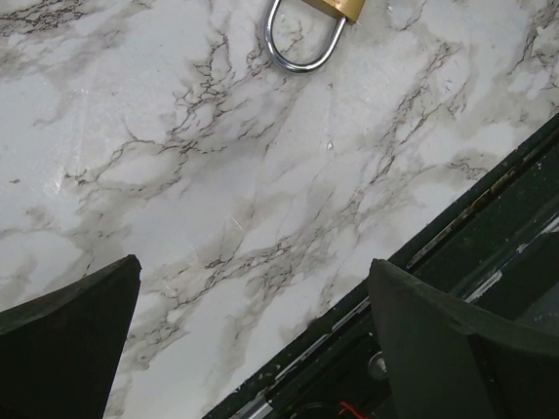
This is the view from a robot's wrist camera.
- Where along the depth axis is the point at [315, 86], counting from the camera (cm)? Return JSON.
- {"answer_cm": 29.2}
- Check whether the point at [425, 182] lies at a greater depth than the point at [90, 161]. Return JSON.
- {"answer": true}
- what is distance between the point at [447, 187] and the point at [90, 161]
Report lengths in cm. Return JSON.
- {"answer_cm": 29.0}
